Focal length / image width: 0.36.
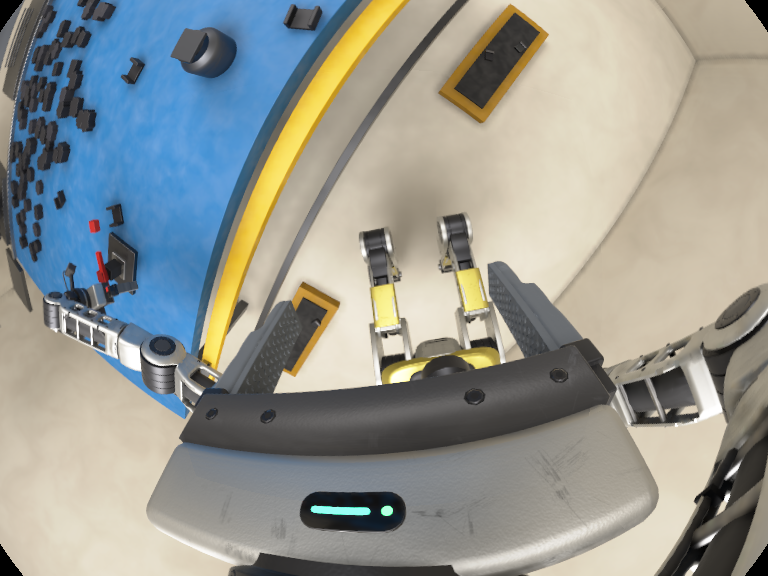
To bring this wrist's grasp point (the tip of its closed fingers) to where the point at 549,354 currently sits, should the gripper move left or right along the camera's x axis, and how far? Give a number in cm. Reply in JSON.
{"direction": "right", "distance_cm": 3.8}

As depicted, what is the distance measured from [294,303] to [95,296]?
1004 mm

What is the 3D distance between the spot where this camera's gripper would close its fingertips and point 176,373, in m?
0.399

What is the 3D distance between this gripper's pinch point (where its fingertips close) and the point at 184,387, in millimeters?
403

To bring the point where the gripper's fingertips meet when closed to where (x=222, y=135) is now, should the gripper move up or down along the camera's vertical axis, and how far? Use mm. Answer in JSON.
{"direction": "up", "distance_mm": 281}

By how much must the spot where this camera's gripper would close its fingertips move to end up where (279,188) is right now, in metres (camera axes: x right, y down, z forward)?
(-0.210, -0.203, 0.350)

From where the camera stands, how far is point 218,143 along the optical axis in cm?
39.7

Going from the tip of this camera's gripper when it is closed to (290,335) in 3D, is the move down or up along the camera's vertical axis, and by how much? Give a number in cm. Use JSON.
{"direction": "down", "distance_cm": 2.1}

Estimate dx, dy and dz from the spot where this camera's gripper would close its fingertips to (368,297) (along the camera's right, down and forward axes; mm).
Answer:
(-80, 42, 1229)

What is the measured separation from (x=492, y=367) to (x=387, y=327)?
0.673 m

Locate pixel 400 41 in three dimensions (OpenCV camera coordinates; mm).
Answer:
(68, -1020, 832)

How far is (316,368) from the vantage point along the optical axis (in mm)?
1618

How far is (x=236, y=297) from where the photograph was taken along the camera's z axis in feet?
2.075

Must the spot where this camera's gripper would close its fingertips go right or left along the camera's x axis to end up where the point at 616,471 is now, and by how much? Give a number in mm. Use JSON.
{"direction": "right", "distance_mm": 37}

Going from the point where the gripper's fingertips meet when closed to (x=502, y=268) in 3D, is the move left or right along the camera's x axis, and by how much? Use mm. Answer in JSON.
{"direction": "right", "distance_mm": 57}

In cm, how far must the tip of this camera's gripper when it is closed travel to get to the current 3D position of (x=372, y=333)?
58.7

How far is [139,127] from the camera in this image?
361mm

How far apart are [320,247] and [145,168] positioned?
89.2 centimetres

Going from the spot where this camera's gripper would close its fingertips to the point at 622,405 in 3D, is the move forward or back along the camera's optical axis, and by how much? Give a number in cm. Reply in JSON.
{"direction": "forward", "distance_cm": 6.2}

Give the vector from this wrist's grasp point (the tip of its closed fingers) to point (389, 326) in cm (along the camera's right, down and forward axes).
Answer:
(1.2, 9.6, 57.5)
